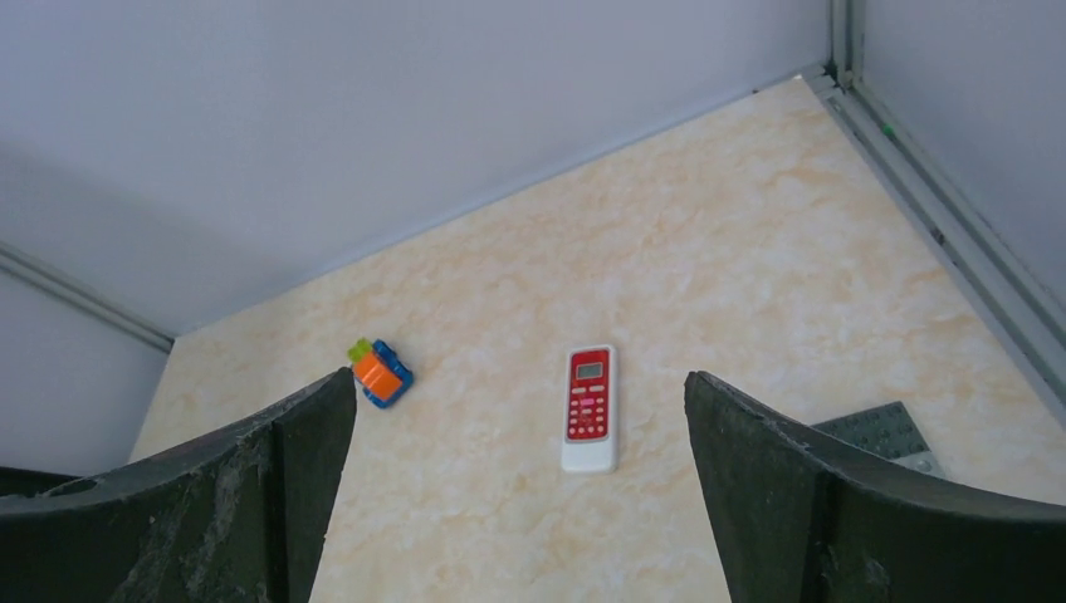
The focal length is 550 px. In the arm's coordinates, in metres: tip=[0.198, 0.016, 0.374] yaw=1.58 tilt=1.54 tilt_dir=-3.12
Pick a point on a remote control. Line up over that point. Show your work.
Remote control: at (590, 426)
Going straight down, the gripper lands at: (730, 602)
Offset right in the picture ≈ -0.096 m
Offset up in the picture ≈ 0.158 m
Picture right, in the arm's axes = (cos(yaw), sin(yaw)) = (cos(1.58), sin(1.58)) = (-0.009, 1.000)
Picture up, in the arm's axes = (-sin(yaw), cos(yaw)) = (-1.000, -0.009)
Move = offset right × picture right + offset up × picture up = -0.096 × (-0.009, 1.000) + 0.158 × (-1.000, -0.009) = (-0.157, -0.097) m
Target = tip + move = (0.198, 0.016) + (-0.157, -0.097) = (0.041, -0.081) m
Length of the move = √((-0.157)² + (-0.097)²) = 0.185 m
Lined up already (within 0.02 m)? 0.185 ≥ 0.02, so no
